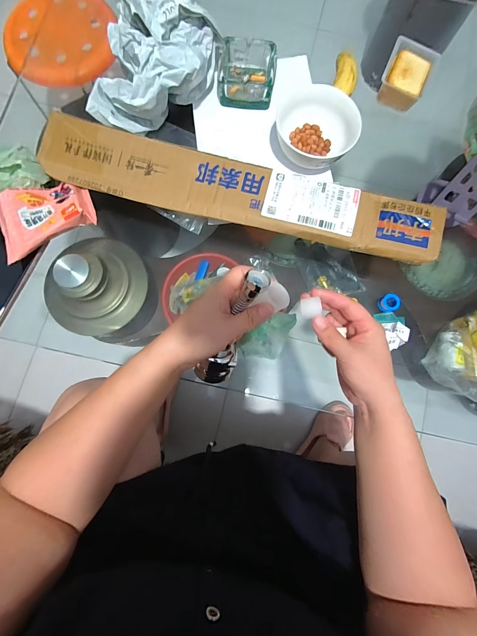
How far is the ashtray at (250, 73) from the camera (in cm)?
45.6
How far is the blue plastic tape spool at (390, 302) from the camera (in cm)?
40.8
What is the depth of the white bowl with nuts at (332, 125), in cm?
42.4
